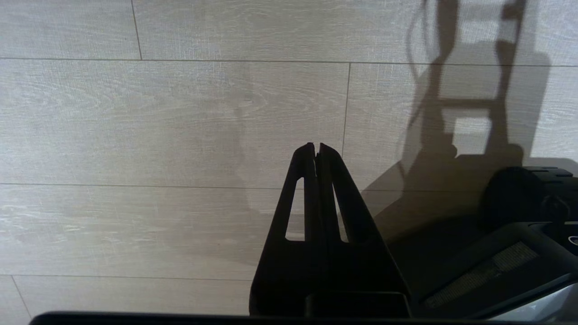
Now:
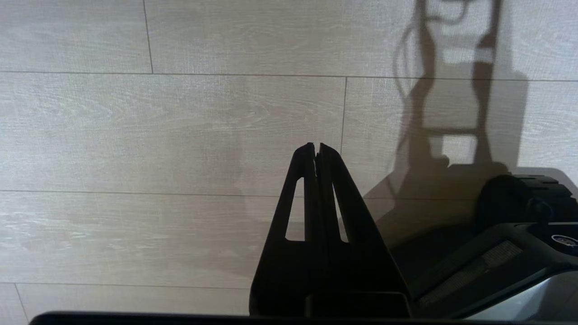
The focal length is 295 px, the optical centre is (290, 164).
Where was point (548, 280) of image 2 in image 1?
[568, 287]
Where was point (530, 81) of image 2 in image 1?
[548, 67]
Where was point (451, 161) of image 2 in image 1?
[459, 152]
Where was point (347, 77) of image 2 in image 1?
[350, 63]
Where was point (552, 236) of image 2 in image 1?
[569, 238]
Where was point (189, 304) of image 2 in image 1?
[188, 295]
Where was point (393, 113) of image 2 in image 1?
[399, 102]
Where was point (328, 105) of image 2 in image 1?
[331, 93]
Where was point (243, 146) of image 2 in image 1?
[240, 136]
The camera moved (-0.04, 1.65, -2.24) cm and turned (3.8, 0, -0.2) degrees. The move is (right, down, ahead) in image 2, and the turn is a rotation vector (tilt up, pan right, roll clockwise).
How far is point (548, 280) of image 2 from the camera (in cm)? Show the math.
In image 1: (568, 287)
Lens distortion: small
Without the rotation = (568, 287) rotated by (-3.8, 0, 0.2) degrees = (576, 312)
Parallax in y = 312 − 280 = 32 px
Pixels from centre = 312 − 164 = 148 px
Depth = (focal length × move down − pixels from centre × move ahead) ÷ parallax = (295 × 1.65 − 148 × (-2.24)) ÷ 32 = (486.75 − (-331.52)) ÷ 32 = 818.27 ÷ 32 = 25.6 cm
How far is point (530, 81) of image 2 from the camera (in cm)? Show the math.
In image 1: (548, 67)
Lens distortion: small
Without the rotation = (548, 67) rotated by (-3.8, 0, 0.2) degrees = (543, 89)
Parallax in x = 543 − 530 = 13 px
Pixels from centre = 543 − 290 = 253 px
Depth = (focal length × move right − pixels from centre × move ahead) ÷ parallax = (295 × (-0.04) − 253 × (-2.24)) ÷ 13 = (-11.8 − (-566.72)) ÷ 13 = 554.92 ÷ 13 = 42.7 cm
